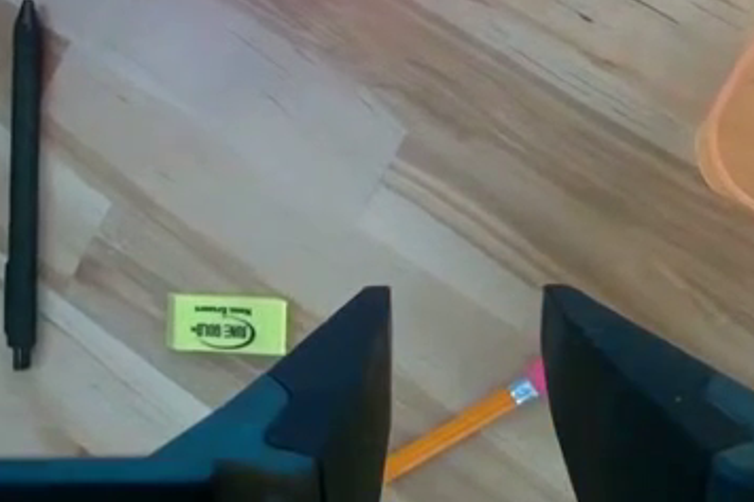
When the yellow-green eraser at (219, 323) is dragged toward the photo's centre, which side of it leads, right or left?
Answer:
right
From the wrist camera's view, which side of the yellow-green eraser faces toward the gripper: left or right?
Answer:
right
